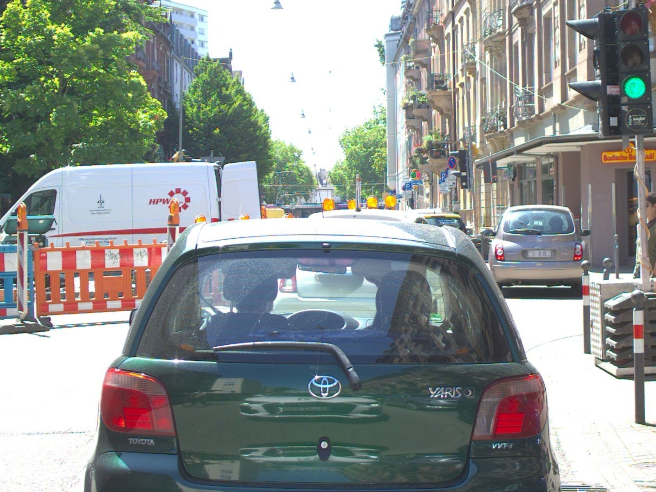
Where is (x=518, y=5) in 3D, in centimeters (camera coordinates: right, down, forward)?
(702, -881, 5170)

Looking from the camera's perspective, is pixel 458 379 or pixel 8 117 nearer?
pixel 458 379

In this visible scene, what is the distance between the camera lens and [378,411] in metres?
4.44

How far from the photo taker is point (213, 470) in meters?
4.41

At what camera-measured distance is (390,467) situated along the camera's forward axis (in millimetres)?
4429

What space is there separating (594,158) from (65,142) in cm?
1700

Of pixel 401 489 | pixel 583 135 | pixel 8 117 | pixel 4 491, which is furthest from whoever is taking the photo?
pixel 8 117

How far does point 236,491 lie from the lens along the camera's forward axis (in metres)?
4.44

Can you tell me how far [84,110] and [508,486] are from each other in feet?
114

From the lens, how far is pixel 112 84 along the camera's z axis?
4027 cm

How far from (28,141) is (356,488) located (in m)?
36.3

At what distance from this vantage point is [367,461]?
4.47m

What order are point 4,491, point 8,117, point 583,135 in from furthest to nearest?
point 8,117 > point 583,135 > point 4,491

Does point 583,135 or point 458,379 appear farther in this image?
point 583,135

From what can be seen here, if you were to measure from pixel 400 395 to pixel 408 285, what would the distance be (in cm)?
117

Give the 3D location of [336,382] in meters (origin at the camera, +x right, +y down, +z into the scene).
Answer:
(0.03, 0.43, 4.45)

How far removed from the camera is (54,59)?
40.3 meters

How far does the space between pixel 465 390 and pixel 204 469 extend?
2.85ft

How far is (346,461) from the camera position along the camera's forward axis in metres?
4.41

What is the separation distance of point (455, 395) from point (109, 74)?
37613 millimetres

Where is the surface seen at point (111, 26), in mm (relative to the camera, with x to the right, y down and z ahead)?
(-6133, -6186, 39800)

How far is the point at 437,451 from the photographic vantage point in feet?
14.6

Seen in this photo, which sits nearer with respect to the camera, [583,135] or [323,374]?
[323,374]
